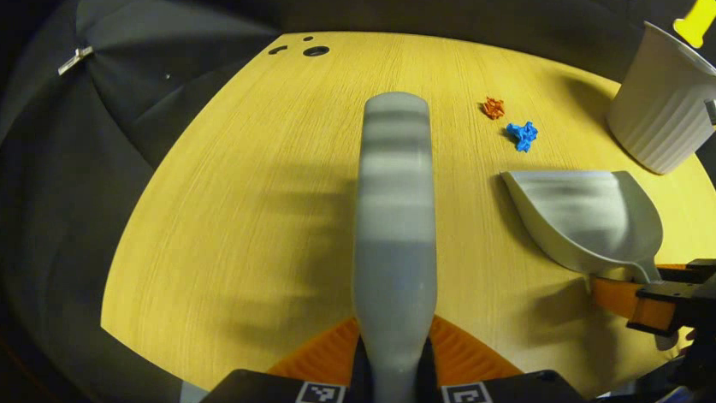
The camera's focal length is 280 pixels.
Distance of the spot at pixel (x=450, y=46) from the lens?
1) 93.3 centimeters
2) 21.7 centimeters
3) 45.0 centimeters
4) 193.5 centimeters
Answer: 3
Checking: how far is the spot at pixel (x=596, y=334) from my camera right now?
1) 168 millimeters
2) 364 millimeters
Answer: 1
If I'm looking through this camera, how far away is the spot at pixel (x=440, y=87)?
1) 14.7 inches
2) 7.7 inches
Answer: 1
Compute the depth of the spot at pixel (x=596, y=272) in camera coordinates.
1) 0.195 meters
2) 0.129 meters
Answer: 1
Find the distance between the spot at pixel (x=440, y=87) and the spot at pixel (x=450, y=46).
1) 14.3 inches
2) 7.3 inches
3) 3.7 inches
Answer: 2
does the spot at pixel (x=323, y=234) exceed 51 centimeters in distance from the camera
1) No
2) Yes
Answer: 1
